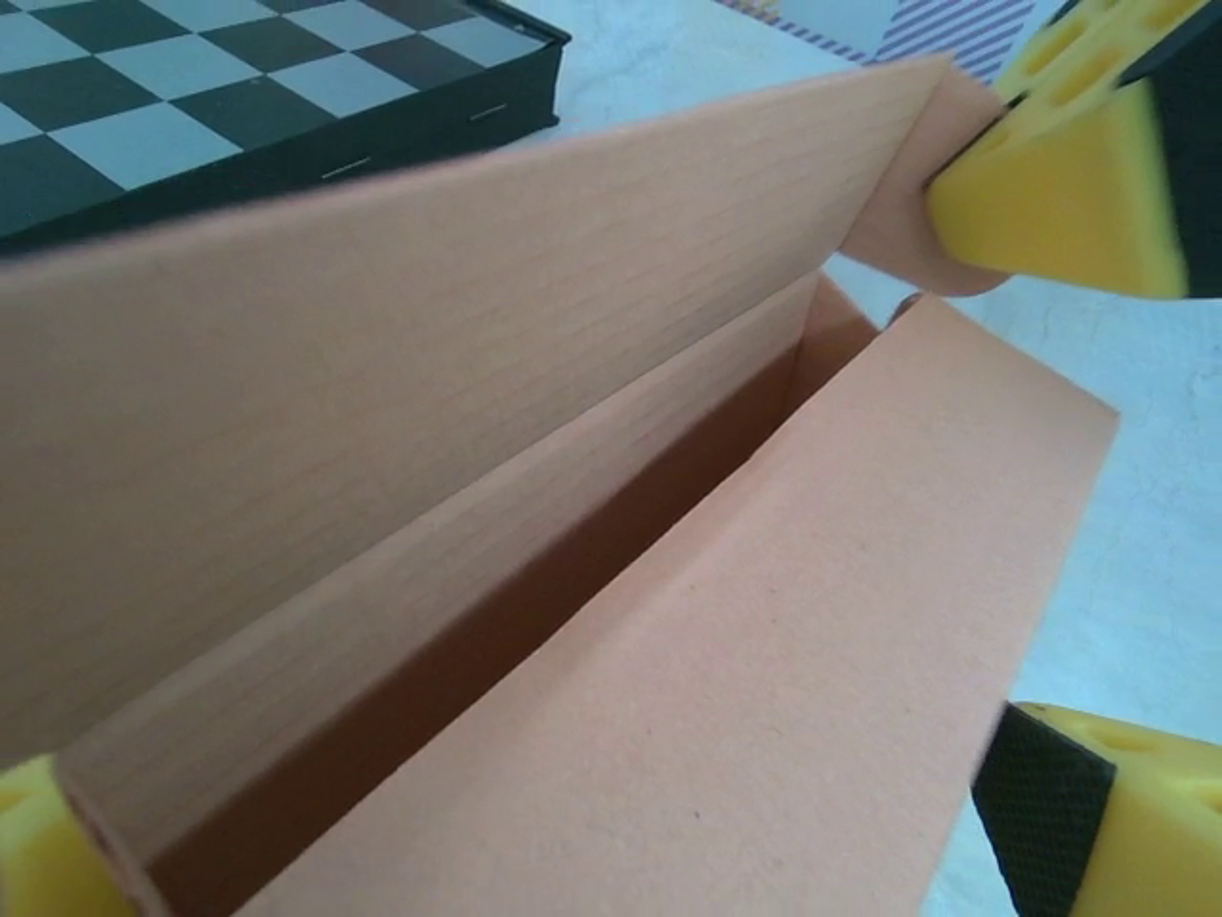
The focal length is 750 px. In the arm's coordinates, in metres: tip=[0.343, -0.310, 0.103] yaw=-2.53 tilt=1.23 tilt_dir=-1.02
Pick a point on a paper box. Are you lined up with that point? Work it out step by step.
Paper box: at (451, 497)
Spot straight below the gripper: (606, 744)
Error right in the picture ≈ -0.022 m
Error up in the picture ≈ 0.018 m
Picture right, in the arm's axes = (cos(yaw), sin(yaw)) = (cos(-2.53), sin(-2.53)) = (-0.819, -0.574)
Picture up, in the arm's axes = (-sin(yaw), cos(yaw)) = (0.574, -0.819)
Move = error right * picture right + error up * picture up = -0.022 * (-0.819, -0.574) + 0.018 * (0.574, -0.819) = (0.028, -0.002) m
Target = tip + move = (0.343, -0.310) + (0.028, -0.002) = (0.371, -0.312) m
Length of the move = sqrt(0.028^2 + (-0.002)^2) = 0.028 m
Lined up (within 0.02 m)? 0.028 >= 0.02, so no
